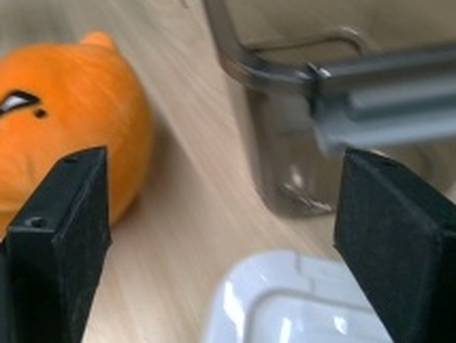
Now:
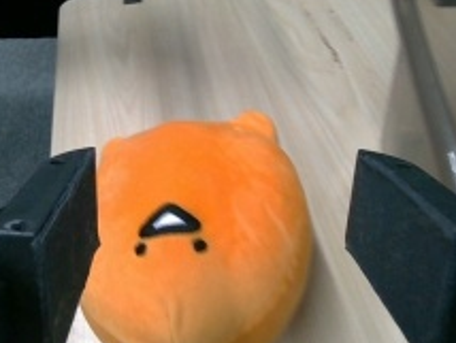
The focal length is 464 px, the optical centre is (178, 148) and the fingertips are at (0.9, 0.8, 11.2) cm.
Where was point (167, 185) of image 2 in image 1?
[10, 79]
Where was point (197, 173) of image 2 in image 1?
[36, 68]
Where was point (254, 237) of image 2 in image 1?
[87, 103]
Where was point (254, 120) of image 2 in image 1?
[96, 38]
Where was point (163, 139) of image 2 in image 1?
[11, 56]
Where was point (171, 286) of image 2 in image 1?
[20, 149]
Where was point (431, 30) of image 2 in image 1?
out of view
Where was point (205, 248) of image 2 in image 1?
[45, 115]
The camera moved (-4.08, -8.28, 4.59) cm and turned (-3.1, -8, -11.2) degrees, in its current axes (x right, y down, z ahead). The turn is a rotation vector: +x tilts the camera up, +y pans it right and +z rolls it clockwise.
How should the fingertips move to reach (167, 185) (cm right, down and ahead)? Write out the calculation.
In image 1: (10, 79)
Lens distortion: small
With the camera's turn undone = (10, 79) rotated by (3.1, 8, 11.2) degrees = (97, 32)
Parallax in y = 32 − 185 = -153 px
Pixels from centre = 32 − 148 = -116 px
Depth = (focal length × move down − pixels from centre × move ahead) ÷ parallax = (464 × (-8.28) − (-116) × 4.59) ÷ (-153) = (-3841.92 − (-532.44)) ÷ (-153) = -3309.48 ÷ (-153) = 21.6 cm
Right of the camera = (x − centre x) × depth ÷ focal length = (167 − 178) × 21.6 ÷ 464 = -0.5 cm
Down from the camera = (y − centre y) × depth ÷ focal length = (185 − 148) × 21.6 ÷ 464 = 1.7 cm
From the fingertips = (right, down, depth) − fingertips = (-0.5, 1.7, 21.6) − (0.9, 0.8, 11.2) = (-1.4, 0.9, 10.4) cm
If I closed now, would that point be between the fingertips? no
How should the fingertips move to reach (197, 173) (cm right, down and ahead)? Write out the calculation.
In image 1: (36, 68)
Lens distortion: small
With the camera's turn undone = (36, 68) rotated by (3.1, 8, 11.2) degrees = (123, 25)
Parallax in y = 25 − 173 = -148 px
Pixels from centre = 25 − 148 = -123 px
Depth = (focal length × move down − pixels from centre × move ahead) ÷ parallax = (464 × (-8.28) − (-123) × 4.59) ÷ (-148) = (-3841.92 − (-564.57)) ÷ (-148) = -3277.35 ÷ (-148) = 22.1 cm
Right of the camera = (x − centre x) × depth ÷ focal length = (197 − 178) × 22.1 ÷ 464 = 0.9 cm
Down from the camera = (y − centre y) × depth ÷ focal length = (173 − 148) × 22.1 ÷ 464 = 1.2 cm
From the fingertips = (right, down, depth) − fingertips = (0.9, 1.2, 22.1) − (0.9, 0.8, 11.2) = (0.0, 0.4, 10.9) cm
If I closed now, would that point be between the fingertips? no
